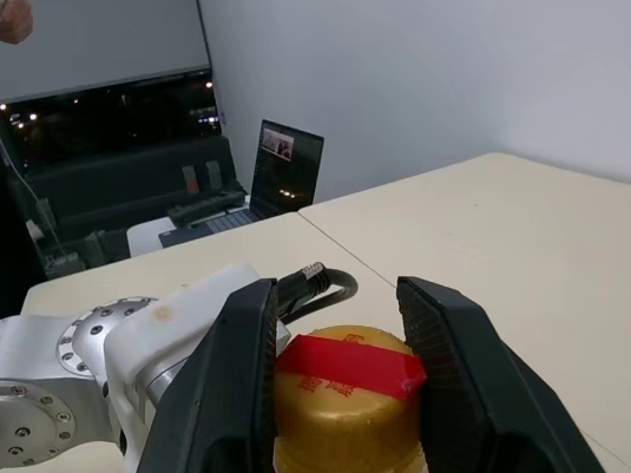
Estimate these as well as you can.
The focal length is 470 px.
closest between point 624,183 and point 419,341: point 419,341
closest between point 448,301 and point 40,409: point 448,301
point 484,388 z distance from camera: 6.5 cm
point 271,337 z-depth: 8.1 cm
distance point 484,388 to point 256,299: 4.0 cm
